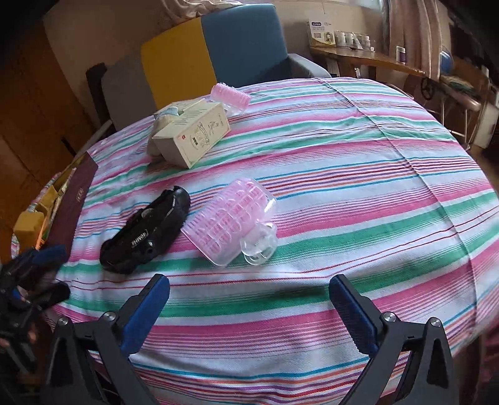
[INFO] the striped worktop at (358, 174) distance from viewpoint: 16.2 cm
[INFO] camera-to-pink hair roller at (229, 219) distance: 12.6 cm
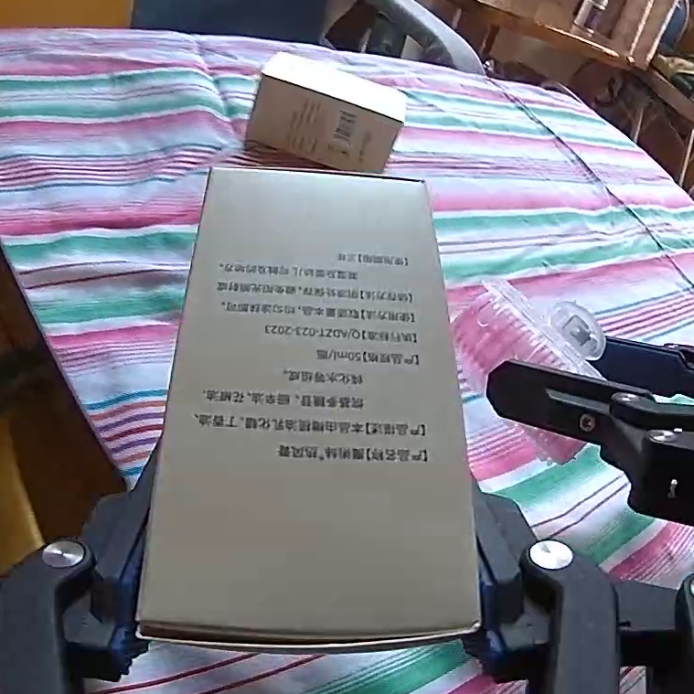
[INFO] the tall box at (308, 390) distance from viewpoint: 9.4 cm
